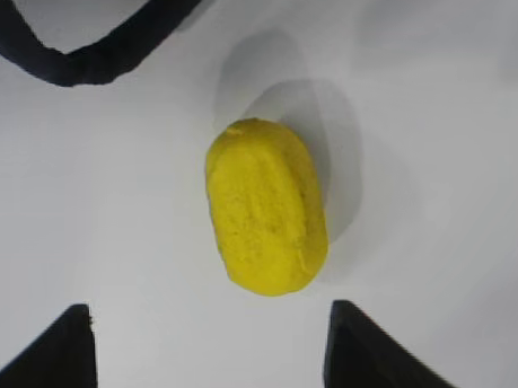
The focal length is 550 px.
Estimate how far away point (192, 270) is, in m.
0.251
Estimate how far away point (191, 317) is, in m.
0.254
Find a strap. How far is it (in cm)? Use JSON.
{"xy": [73, 62], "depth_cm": 18.3}
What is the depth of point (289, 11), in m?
0.225
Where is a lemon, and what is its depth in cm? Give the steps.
Pixel: (265, 206)
Opposite edges: (249, 118), (285, 294)
Apparent span = √((285 − 249)² + (294 − 118)²) = 180 px
True span ≈ 6.6 cm
Distance from the camera = focal length × true span / apparent span = 550 × 6.6 / 180 = 20.2 cm
